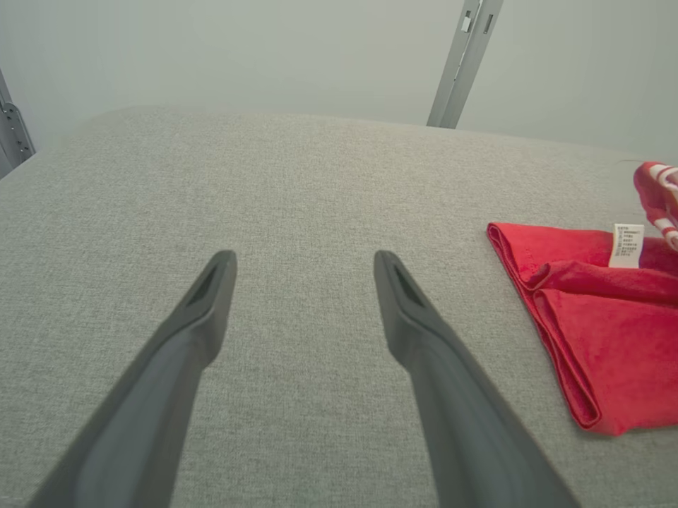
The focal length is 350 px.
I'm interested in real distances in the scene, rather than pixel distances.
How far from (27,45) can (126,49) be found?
0.689 ft

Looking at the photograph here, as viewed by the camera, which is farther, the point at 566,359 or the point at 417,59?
the point at 417,59

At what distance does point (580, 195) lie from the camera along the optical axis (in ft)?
1.247

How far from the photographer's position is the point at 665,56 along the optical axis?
769 millimetres

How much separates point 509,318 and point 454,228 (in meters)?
0.087

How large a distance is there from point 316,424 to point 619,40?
97.3 centimetres

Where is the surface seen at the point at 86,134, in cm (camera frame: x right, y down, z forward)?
(-29.9, -14.3, 36.5)

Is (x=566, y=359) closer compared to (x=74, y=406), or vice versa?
(x=74, y=406)

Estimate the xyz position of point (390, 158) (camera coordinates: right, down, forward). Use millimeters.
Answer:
(55, -105, 383)

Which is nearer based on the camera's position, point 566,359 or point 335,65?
point 566,359

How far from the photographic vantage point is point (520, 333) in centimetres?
23.7

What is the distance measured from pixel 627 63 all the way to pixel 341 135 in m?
0.756

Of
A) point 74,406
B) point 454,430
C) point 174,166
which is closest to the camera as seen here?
point 454,430

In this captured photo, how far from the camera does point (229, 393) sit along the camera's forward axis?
180mm

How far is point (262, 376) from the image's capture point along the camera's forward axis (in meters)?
0.188

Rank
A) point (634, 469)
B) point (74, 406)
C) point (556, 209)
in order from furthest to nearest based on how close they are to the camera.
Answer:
point (556, 209) > point (634, 469) > point (74, 406)

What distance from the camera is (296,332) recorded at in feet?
0.684

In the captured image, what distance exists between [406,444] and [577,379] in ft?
0.363

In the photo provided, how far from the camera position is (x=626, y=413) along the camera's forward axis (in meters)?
0.210

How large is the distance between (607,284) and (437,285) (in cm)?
11.2

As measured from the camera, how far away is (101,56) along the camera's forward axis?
0.640 metres

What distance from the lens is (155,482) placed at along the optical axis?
0.184 ft

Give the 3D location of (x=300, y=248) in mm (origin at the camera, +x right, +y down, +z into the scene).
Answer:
(-29, -4, 254)
